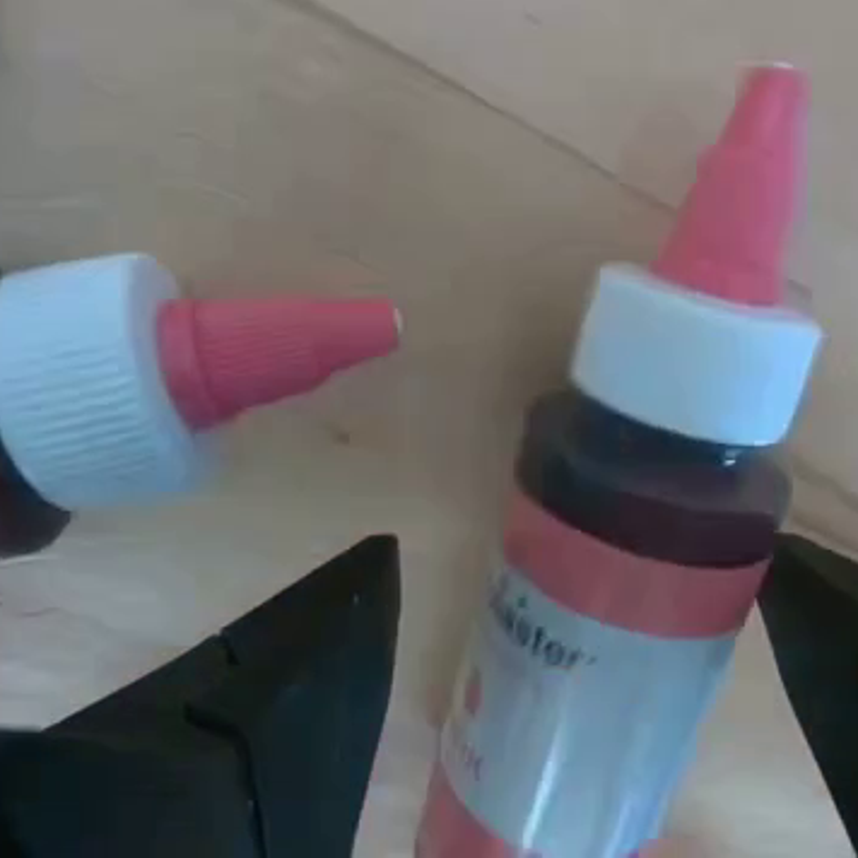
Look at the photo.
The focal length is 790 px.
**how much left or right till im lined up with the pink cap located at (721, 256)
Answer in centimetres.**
1.3 cm to the right.

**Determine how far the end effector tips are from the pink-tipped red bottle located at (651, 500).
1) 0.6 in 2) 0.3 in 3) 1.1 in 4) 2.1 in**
3

